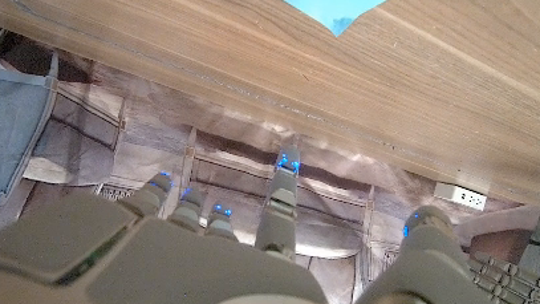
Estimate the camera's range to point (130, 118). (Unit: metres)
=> 0.713 m
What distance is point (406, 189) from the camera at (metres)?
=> 0.980 m
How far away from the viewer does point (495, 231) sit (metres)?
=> 1.038 m
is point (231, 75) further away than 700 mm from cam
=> nope
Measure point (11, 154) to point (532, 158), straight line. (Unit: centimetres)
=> 93.9 cm
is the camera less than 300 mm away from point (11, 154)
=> nope
